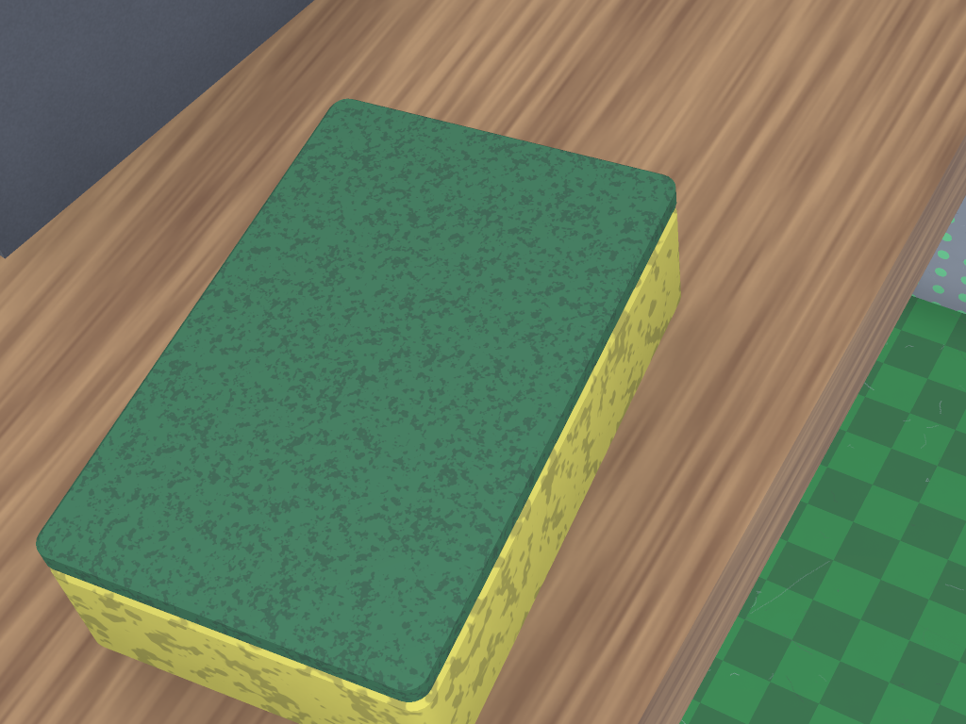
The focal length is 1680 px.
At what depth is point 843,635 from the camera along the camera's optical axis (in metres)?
1.268

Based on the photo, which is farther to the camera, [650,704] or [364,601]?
[650,704]

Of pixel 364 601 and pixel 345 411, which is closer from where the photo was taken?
pixel 364 601

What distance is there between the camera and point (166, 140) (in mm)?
376

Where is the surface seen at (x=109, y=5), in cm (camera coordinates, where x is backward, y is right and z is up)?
(-35.0, -7.7, 7.4)

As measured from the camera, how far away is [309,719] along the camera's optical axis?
0.917 ft

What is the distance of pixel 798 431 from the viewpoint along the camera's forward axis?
0.311 m

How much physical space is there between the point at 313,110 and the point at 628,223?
0.105m

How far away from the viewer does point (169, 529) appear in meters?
0.272

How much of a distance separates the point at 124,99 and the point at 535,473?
0.483 ft

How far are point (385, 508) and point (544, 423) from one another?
0.097ft

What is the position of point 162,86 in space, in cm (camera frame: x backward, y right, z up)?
(-37.3, -7.1, 6.1)

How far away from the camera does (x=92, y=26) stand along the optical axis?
1.144 ft

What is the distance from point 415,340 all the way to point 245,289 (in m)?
0.034

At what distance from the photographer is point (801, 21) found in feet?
1.228

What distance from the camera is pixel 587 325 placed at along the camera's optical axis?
0.940ft

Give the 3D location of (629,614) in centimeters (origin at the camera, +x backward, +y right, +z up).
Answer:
(-29.1, 2.5, -4.4)

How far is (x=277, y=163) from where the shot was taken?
1.206 ft

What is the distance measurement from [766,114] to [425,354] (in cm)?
11.2

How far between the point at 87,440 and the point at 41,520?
0.019m
